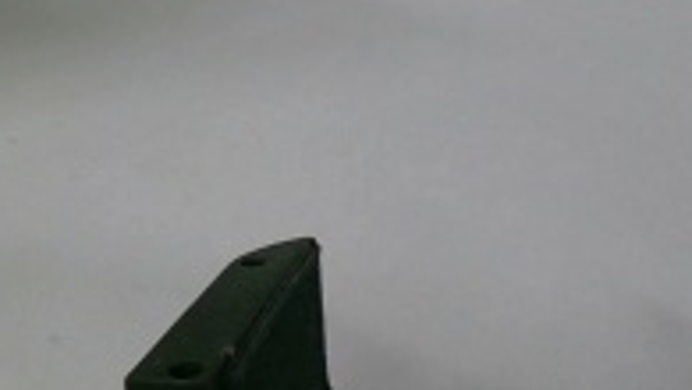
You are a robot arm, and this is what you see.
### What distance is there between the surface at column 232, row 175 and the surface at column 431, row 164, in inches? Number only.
1.7

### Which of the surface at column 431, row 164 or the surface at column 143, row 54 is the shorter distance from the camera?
surface at column 431, row 164

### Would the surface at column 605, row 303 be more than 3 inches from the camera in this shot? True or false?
True.

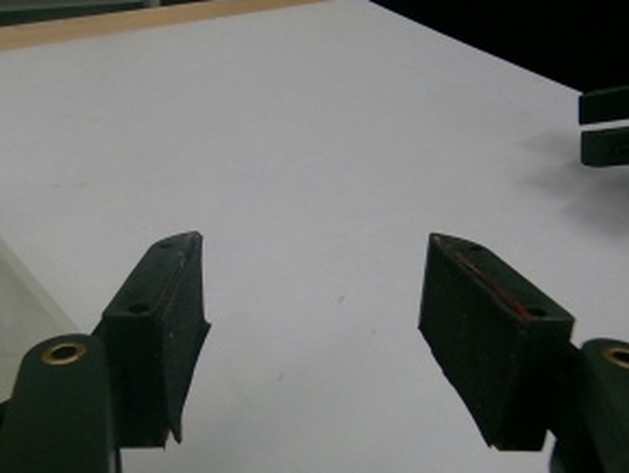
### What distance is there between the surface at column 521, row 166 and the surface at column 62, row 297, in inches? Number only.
12.4

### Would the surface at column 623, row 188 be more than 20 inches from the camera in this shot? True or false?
False.

